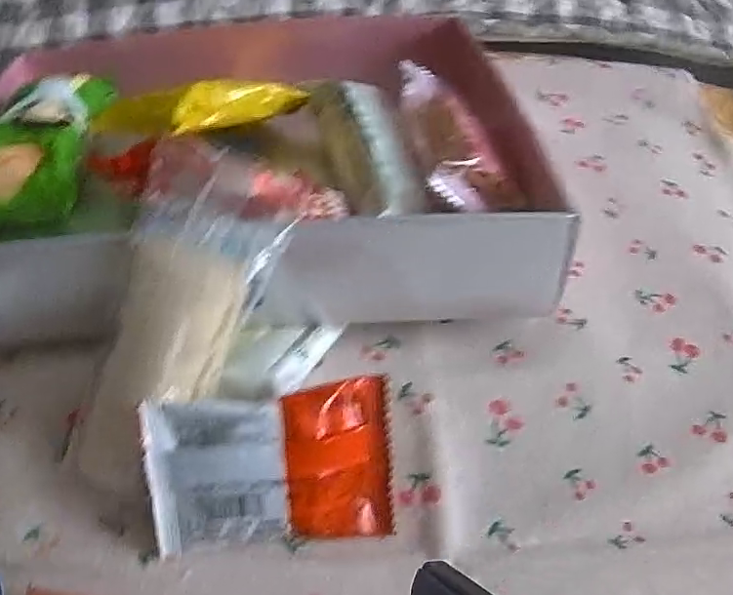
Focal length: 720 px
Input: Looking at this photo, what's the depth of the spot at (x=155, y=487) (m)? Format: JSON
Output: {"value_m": 0.205}
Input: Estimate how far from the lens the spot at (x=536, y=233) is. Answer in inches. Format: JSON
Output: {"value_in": 9.6}
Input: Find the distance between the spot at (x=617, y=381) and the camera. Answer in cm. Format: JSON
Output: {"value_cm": 26.3}
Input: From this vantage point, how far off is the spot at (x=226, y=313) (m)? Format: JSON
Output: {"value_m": 0.214}
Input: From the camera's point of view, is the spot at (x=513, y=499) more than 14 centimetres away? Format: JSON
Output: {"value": true}
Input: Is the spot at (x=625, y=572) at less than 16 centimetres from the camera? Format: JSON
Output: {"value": false}
